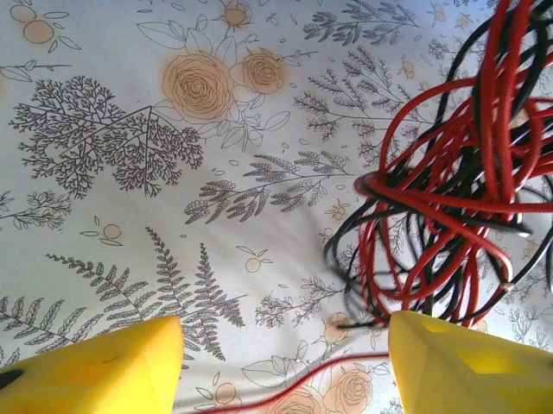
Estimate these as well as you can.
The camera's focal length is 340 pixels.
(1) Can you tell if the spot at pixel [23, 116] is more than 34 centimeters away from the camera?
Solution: No.
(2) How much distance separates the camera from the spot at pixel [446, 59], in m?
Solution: 0.27 meters.
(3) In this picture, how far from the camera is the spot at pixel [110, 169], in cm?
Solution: It's roughly 16 centimeters from the lens.
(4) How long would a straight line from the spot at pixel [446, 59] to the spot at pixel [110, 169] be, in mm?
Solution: They're about 265 millimeters apart.
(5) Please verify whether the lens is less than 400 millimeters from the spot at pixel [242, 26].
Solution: Yes.
